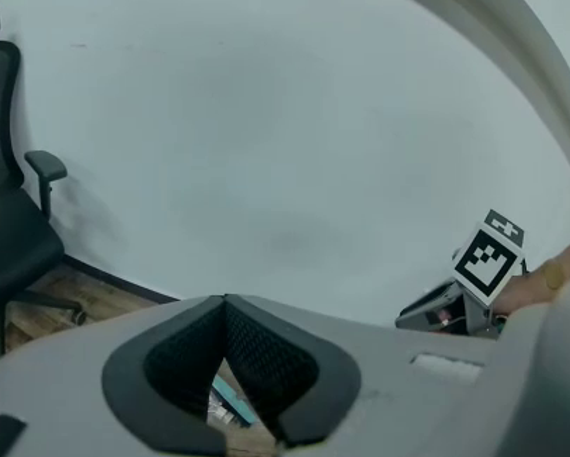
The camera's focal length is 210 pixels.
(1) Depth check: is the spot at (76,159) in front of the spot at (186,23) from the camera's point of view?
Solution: no
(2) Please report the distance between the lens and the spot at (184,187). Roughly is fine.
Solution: 58 cm
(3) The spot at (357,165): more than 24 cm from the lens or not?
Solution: yes
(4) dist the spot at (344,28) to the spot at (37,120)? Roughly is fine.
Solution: 106 cm
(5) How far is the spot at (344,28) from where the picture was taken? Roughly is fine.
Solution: 40 cm
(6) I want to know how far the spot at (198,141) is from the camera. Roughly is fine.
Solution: 51 cm
